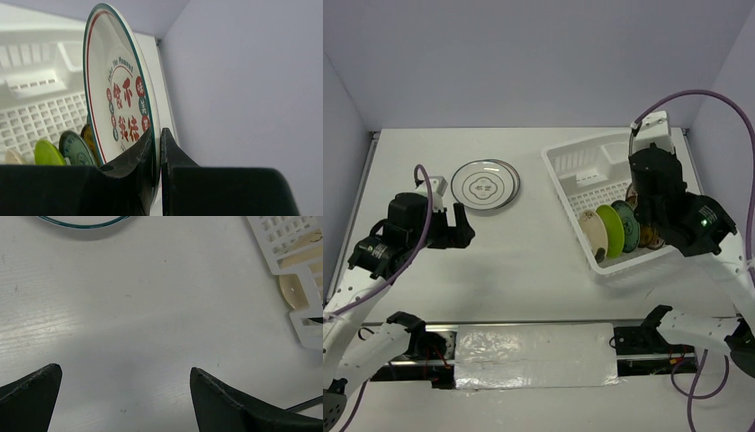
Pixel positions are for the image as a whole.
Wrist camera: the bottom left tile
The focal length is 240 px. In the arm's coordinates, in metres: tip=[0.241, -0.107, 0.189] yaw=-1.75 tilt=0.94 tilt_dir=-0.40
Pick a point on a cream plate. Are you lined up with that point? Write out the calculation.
Cream plate: at (294, 288)
Spot straight below the gripper: (91, 360)
Gap right in the picture ≈ 0.314 m
Gap up in the picture ≈ 0.113 m
Picture right, in the arm's axes = (cos(yaw), sin(yaw)) = (cos(-1.75), sin(-1.75)) = (-0.178, -0.984)
Picture up, in the arm's axes = (-sin(yaw), cos(yaw)) = (0.984, -0.178)
Move = gap right * picture right + gap up * picture up = 0.314 * (-0.178, -0.984) + 0.113 * (0.984, -0.178) = (0.055, -0.329) m
Goal = tip + move = (0.241, -0.107) + (0.055, -0.329) = (0.296, -0.436) m
Length of the move = sqrt(0.055^2 + (-0.329)^2) = 0.334 m
Lined up (within 0.02 m)? 0.334 >= 0.02, so no
